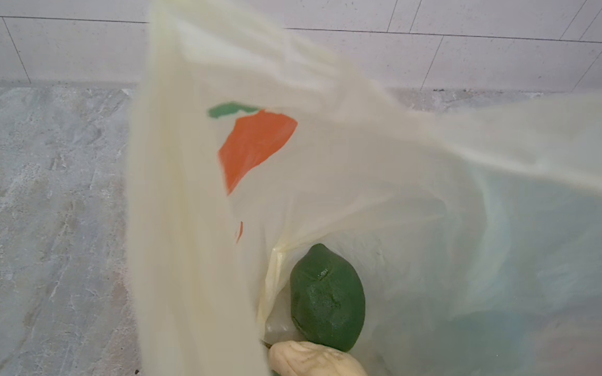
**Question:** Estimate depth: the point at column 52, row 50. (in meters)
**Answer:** 0.486 m

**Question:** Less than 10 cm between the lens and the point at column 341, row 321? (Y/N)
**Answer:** N

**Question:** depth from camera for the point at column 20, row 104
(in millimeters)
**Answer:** 431 mm

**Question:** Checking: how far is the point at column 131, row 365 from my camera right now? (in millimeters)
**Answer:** 261 mm

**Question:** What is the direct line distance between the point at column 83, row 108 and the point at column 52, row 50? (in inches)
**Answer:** 4.7 in

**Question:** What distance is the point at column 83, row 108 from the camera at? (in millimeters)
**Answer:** 442 mm

